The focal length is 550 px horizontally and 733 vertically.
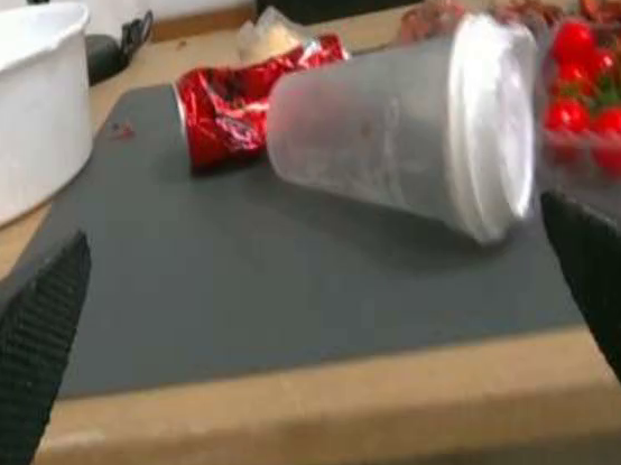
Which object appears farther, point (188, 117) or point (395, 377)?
point (188, 117)

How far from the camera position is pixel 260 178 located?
0.373 meters

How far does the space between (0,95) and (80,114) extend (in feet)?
0.262

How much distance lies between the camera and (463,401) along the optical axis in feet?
0.697

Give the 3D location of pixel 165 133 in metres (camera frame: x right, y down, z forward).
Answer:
(-0.127, -0.065, 0.462)

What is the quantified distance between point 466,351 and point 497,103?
8.2cm

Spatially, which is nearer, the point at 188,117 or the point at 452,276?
the point at 452,276

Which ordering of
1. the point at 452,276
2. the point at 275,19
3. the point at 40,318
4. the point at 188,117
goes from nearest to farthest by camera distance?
the point at 40,318 → the point at 452,276 → the point at 188,117 → the point at 275,19

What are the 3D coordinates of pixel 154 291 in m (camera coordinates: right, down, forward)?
(-0.084, 0.024, 0.288)

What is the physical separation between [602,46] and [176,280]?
32.1 cm

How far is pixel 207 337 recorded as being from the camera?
255 millimetres

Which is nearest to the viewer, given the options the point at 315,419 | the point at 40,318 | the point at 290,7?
the point at 40,318

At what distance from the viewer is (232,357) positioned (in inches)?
9.60

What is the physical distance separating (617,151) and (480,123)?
0.112 metres

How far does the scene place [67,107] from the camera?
0.395m

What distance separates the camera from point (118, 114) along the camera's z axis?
0.522m

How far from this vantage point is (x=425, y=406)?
0.213 meters

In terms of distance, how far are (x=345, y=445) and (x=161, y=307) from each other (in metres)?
0.114

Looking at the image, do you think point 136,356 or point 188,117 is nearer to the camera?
point 136,356

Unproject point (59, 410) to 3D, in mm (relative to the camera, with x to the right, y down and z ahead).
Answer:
(-110, 58, 233)

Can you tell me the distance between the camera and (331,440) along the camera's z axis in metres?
0.215

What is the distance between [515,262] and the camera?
0.272m

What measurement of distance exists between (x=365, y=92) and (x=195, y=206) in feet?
0.444
